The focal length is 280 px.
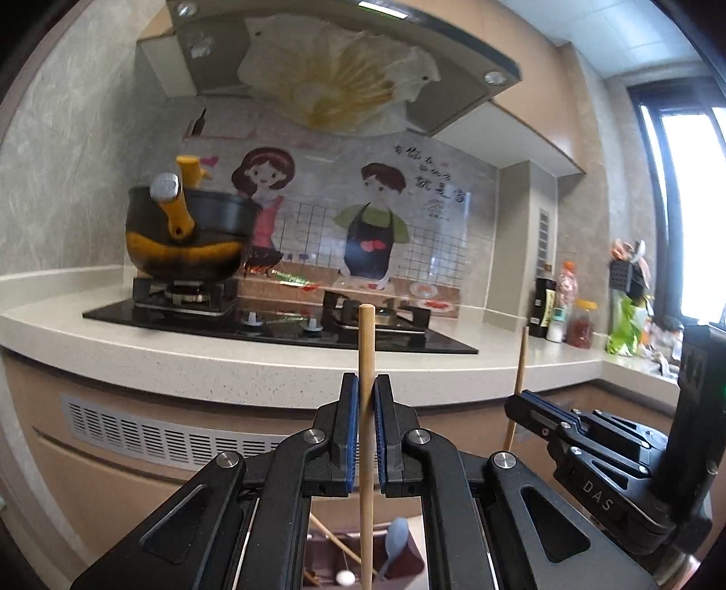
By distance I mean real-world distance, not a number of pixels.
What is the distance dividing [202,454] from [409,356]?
332 millimetres

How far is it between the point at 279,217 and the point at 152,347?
65.4 centimetres

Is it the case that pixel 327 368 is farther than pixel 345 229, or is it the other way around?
pixel 345 229

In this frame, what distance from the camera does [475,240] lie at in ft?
3.418

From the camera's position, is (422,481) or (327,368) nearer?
(422,481)

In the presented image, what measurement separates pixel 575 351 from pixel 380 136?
3.111ft

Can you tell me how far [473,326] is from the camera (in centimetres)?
89.7

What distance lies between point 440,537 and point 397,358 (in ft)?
1.135

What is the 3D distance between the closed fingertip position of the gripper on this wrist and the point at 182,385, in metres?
0.243

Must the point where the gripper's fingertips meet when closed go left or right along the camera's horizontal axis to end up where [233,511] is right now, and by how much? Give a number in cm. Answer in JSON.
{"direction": "left", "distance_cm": 3.1}

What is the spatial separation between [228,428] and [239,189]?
2.385 feet

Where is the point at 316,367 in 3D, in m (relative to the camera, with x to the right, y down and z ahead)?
(-0.053, 0.067, 0.303)

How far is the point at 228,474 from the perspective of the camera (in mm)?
56

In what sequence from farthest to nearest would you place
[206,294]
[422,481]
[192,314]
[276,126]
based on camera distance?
[276,126]
[206,294]
[192,314]
[422,481]

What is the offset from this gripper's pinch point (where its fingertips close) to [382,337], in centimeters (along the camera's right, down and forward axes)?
(3.5, 2.2, 38.2)

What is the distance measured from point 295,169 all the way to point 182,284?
525mm

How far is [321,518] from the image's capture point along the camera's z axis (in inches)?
14.34

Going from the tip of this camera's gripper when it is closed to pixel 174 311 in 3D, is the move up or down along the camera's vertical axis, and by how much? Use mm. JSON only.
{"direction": "up", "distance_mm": 26}

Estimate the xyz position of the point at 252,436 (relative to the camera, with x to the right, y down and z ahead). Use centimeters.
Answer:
(-14.4, 16.7, 31.2)

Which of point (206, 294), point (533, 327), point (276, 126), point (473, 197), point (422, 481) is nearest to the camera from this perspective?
point (422, 481)

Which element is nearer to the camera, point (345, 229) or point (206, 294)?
point (206, 294)

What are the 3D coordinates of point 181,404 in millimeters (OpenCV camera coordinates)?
(-228, 121, 279)

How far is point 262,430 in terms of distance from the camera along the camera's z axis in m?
0.315

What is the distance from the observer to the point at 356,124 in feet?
2.484

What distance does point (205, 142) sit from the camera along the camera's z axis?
0.688m

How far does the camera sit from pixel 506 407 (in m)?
0.170

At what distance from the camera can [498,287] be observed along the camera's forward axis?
3.398ft
